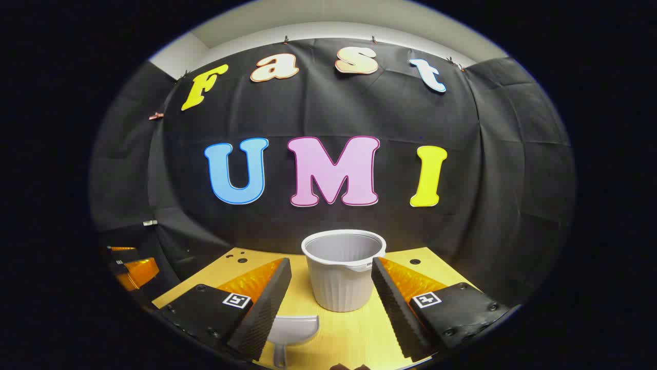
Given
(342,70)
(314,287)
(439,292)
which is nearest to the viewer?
(439,292)

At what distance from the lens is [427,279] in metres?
0.088

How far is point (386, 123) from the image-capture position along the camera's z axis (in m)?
0.605

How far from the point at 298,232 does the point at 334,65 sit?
2.941 ft

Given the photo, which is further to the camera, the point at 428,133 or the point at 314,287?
the point at 428,133

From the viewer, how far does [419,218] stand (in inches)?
26.90

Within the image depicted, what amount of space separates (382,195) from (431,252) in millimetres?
448

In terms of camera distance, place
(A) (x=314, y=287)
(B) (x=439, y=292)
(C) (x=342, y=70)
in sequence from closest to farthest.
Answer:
(B) (x=439, y=292)
(A) (x=314, y=287)
(C) (x=342, y=70)

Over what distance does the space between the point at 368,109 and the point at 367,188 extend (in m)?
0.380

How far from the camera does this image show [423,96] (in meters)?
0.576

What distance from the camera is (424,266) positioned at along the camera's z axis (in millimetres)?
546

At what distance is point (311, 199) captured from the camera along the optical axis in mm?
673

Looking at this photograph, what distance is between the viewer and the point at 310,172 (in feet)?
2.127

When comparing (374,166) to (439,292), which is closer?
(439,292)

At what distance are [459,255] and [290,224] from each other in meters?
1.030

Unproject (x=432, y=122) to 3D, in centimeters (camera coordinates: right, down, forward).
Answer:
(48.0, -35.4, 59.8)

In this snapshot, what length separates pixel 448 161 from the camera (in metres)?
0.625

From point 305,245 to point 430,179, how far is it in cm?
60.5

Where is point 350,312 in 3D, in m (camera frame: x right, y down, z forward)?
(0.062, 0.415, 0.355)

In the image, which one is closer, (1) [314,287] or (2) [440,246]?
(1) [314,287]

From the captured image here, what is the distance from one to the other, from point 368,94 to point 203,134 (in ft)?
2.649

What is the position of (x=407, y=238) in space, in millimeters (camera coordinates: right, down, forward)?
(384, 276, 708)

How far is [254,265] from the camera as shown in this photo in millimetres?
622
